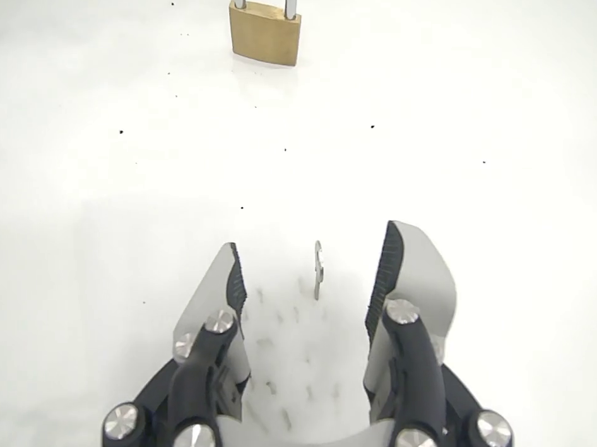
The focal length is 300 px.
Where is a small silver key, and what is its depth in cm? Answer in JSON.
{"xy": [319, 270], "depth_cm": 15.9}
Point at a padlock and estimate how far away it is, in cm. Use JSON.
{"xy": [264, 34], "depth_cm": 19.2}
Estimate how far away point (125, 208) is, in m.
0.164
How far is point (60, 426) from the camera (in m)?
0.126
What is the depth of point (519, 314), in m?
0.167
